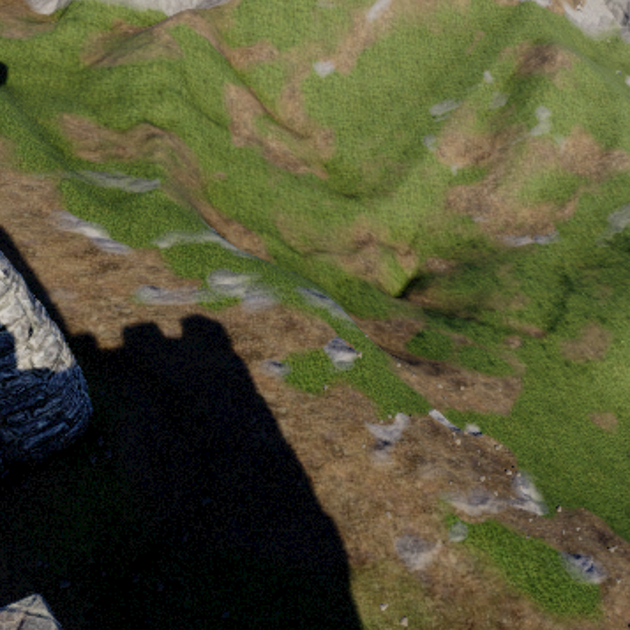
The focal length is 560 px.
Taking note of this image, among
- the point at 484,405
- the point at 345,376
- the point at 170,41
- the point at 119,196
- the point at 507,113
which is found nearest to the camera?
the point at 345,376

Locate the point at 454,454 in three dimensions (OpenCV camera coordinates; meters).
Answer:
(6.28, 6.15, 24.54)

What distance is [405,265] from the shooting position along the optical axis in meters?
43.4

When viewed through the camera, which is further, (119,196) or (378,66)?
(378,66)

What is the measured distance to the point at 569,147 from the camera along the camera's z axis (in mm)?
49267

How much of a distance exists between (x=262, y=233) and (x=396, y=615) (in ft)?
83.8

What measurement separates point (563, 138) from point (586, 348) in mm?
23802

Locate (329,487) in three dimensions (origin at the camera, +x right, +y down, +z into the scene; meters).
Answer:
(0.65, 6.38, 21.01)

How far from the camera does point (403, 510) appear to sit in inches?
825

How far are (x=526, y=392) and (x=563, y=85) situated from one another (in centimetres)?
3426

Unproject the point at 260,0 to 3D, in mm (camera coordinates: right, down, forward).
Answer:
(-4594, -28190, 50943)

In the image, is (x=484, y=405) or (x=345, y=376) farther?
(x=484, y=405)

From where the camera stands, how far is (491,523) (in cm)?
2148

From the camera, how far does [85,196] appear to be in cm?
3119

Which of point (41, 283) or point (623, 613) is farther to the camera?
point (41, 283)

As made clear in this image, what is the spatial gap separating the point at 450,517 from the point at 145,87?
3574 centimetres

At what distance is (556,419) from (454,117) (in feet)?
101

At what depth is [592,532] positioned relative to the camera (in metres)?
23.5

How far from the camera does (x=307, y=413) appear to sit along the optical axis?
2349 cm

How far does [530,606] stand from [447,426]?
8971 millimetres

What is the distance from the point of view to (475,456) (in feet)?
83.1

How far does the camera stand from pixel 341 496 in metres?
20.8

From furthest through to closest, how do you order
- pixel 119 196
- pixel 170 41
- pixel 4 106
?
pixel 170 41 > pixel 4 106 > pixel 119 196
